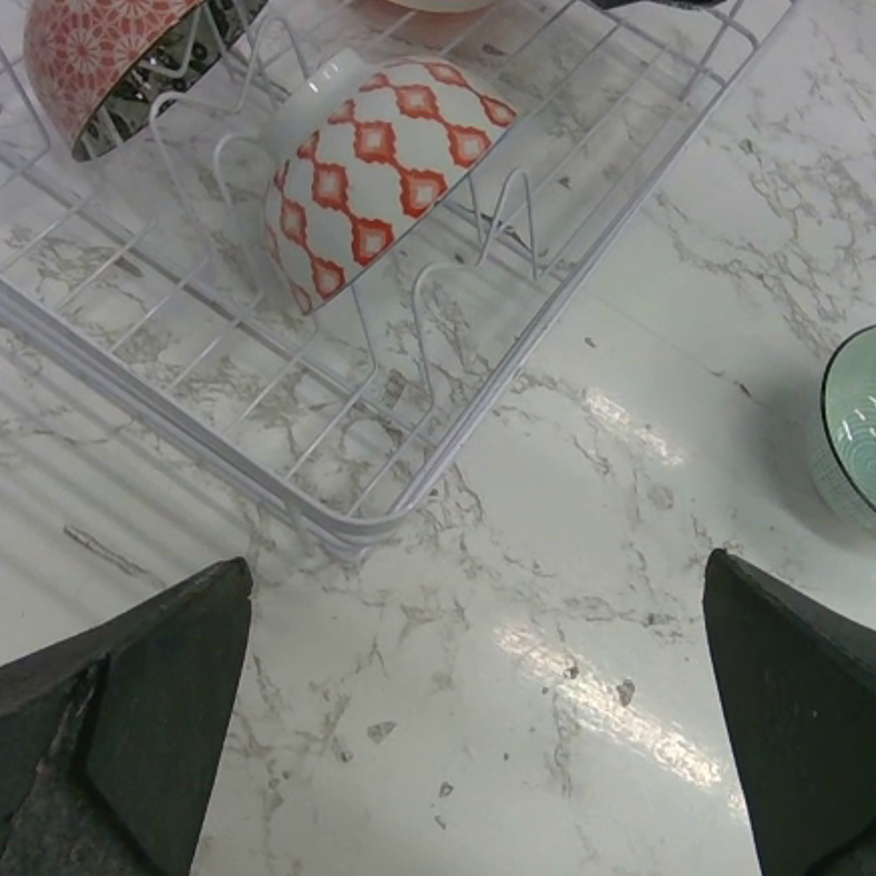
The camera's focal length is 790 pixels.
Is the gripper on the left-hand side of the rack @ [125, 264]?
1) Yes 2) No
2) No
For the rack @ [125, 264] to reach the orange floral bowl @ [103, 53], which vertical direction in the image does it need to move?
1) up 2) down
1) up
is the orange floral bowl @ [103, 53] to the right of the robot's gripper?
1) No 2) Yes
1) No
